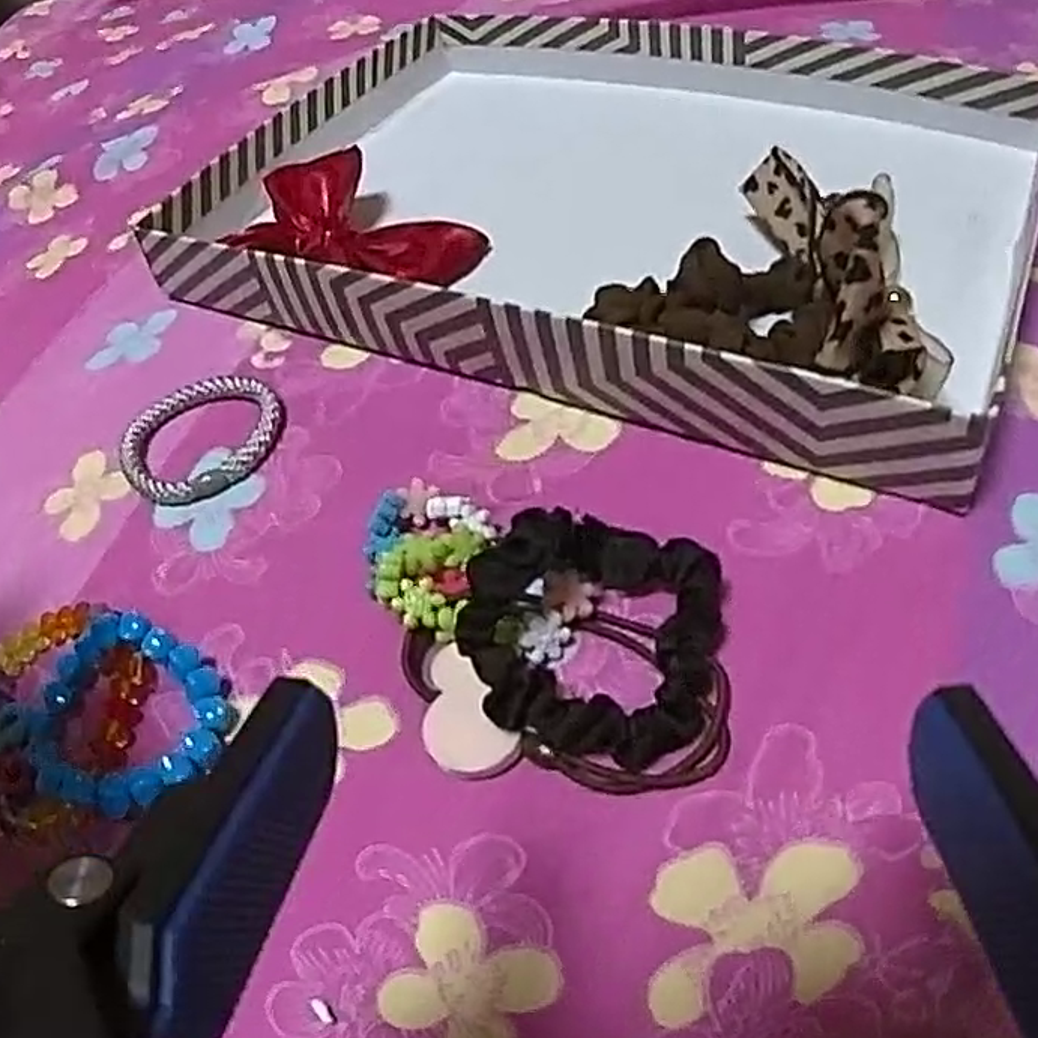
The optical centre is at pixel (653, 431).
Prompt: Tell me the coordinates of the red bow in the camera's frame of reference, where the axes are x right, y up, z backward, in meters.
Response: (-0.125, 0.106, -0.353)

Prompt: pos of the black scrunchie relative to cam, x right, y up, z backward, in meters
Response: (-0.008, -0.062, -0.194)

